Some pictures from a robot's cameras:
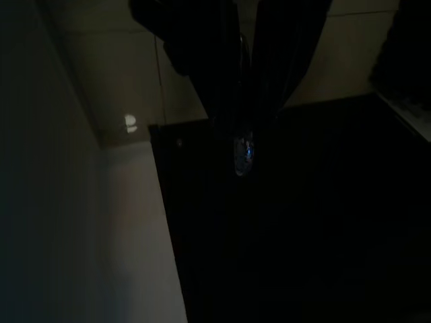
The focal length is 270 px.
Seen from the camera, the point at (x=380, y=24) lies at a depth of 89.3 centimetres.
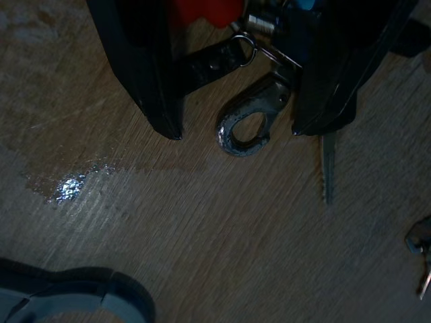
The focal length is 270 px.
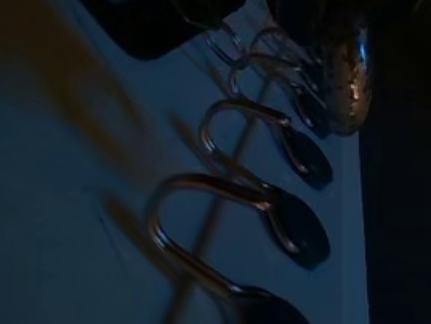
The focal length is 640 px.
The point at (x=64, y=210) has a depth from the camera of 9.3 centimetres.
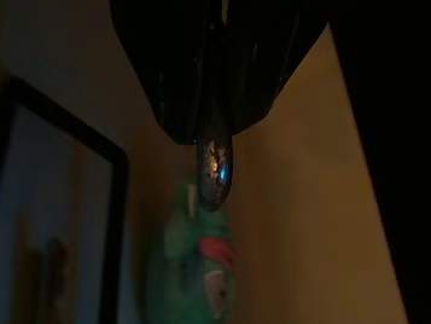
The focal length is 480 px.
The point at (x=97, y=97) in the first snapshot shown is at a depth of 84.4 centimetres.
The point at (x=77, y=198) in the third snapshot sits 9.6 centimetres from the camera.
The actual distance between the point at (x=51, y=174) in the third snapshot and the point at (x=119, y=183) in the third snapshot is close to 1.3 centimetres.
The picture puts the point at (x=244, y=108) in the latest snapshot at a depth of 8.8 centimetres.
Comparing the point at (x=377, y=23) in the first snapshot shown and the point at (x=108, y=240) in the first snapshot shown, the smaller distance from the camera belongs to the point at (x=108, y=240) in the first snapshot shown.
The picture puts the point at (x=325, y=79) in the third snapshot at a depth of 9.9 centimetres.
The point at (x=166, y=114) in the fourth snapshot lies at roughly 9.0 centimetres from the camera.
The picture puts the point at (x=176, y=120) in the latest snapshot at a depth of 9.1 centimetres.
